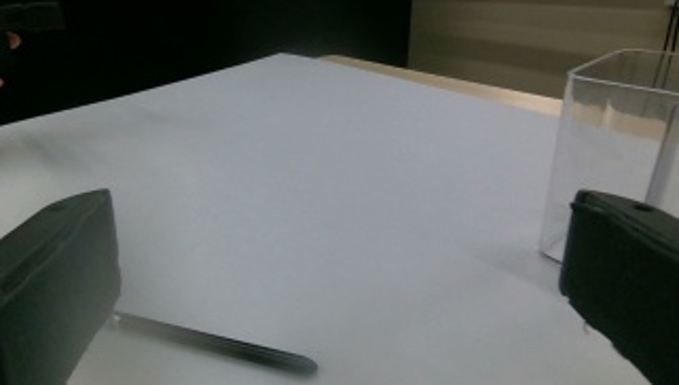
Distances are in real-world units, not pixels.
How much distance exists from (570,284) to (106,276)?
0.084 meters

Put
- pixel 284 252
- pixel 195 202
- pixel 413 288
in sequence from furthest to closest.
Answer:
pixel 195 202
pixel 284 252
pixel 413 288

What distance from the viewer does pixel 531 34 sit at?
4.956 ft

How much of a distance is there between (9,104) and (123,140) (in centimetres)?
84.5

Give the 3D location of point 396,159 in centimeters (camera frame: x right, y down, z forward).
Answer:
(4.5, -2.7, 37.4)

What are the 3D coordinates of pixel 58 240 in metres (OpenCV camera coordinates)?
(-0.039, 0.007, 0.060)

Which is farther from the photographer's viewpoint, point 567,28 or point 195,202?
point 567,28

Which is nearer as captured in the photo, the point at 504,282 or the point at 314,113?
the point at 504,282

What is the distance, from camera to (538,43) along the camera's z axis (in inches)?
59.31

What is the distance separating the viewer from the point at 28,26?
14.68 inches

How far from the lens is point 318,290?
0.793 feet

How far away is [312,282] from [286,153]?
0.169 meters

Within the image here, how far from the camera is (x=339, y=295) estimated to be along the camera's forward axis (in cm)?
23.9

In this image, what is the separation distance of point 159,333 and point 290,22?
123.6 cm

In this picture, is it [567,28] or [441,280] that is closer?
[441,280]

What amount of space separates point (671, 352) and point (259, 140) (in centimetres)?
37.4

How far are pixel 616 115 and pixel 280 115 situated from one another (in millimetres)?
326

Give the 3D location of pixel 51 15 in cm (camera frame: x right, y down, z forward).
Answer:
(-25.6, -15.7, 37.9)

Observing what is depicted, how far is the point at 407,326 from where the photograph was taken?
22.0 centimetres

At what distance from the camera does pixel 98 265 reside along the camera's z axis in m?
0.070

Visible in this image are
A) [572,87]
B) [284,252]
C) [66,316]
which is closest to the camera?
[66,316]

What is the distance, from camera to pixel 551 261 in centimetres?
25.8

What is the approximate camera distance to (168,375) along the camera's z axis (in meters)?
0.197
